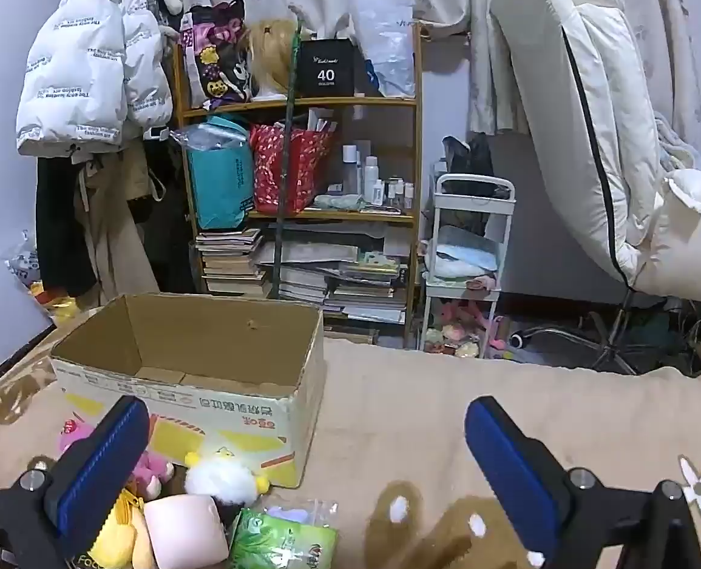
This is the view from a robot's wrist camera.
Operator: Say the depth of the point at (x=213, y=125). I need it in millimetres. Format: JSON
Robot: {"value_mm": 931}
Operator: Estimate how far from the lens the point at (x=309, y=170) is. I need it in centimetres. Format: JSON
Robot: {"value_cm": 100.4}
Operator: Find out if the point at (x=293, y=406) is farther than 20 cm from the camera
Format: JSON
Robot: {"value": true}
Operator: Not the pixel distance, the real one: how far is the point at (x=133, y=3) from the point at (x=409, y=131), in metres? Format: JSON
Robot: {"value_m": 0.945}
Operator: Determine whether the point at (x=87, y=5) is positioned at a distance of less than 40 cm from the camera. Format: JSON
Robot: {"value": false}
